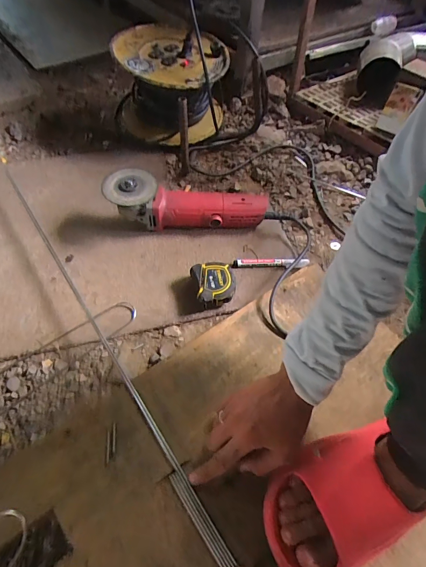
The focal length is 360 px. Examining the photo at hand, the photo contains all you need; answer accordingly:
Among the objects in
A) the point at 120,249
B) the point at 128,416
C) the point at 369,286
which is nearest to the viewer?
the point at 369,286

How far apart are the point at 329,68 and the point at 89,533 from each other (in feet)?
4.16

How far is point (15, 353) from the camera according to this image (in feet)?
1.74

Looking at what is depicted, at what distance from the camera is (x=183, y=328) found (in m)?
0.58

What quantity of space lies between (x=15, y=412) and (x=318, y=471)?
1.310ft

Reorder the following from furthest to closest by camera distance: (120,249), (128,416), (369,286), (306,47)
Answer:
(306,47)
(120,249)
(128,416)
(369,286)

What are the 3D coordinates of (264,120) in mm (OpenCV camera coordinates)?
(135, -429, 935)

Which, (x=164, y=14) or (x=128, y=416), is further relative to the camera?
(x=164, y=14)

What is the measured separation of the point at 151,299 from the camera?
23.65 inches

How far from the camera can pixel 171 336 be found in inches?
22.78

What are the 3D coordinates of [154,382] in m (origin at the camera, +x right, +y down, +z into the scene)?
(-0.077, 0.130, 0.470)

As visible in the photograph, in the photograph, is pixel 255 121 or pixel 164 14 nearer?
pixel 164 14

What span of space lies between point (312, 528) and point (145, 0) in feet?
2.84

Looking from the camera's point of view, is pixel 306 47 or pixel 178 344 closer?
pixel 178 344

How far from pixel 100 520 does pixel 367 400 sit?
0.36 meters

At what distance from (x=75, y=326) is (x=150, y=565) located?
0.33 metres

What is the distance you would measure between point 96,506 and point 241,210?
499 millimetres

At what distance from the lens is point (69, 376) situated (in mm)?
528

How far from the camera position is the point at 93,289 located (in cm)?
59.7

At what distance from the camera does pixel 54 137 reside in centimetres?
77.6

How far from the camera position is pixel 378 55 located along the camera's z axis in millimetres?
913

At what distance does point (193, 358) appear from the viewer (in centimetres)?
50.1

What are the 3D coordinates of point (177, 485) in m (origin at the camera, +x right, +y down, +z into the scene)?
(-0.041, 0.232, 0.408)
